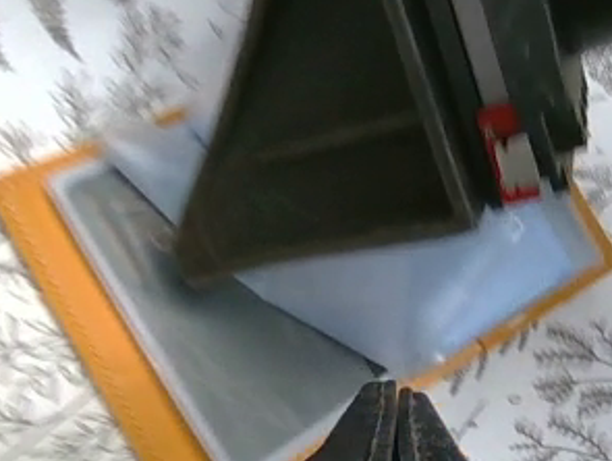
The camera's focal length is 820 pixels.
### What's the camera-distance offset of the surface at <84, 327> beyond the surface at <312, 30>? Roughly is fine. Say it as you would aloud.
Five centimetres

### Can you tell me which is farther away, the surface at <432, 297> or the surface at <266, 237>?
The surface at <432, 297>

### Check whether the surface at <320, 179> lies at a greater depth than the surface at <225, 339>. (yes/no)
No

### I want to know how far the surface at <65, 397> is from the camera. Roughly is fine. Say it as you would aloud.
Twenty-one centimetres

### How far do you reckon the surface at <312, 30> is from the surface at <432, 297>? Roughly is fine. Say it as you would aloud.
Eight centimetres

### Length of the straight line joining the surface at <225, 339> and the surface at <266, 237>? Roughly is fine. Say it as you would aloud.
Four centimetres

